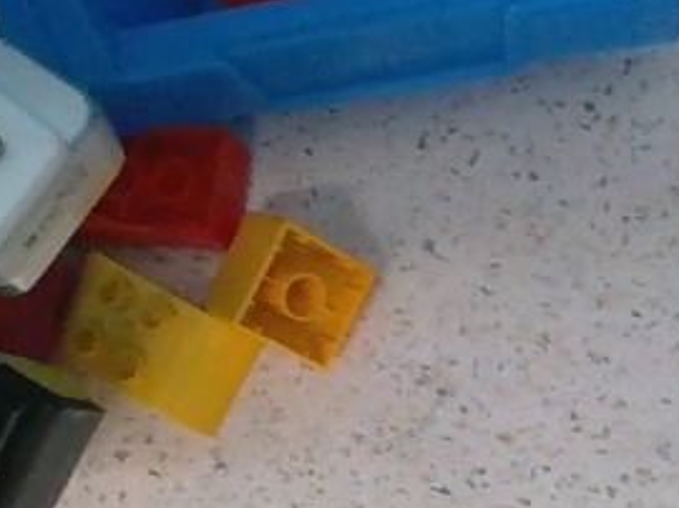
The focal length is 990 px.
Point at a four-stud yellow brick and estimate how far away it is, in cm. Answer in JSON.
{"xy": [285, 285], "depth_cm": 26.4}
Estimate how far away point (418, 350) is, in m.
0.28
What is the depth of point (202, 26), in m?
0.25
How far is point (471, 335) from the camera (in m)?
0.27
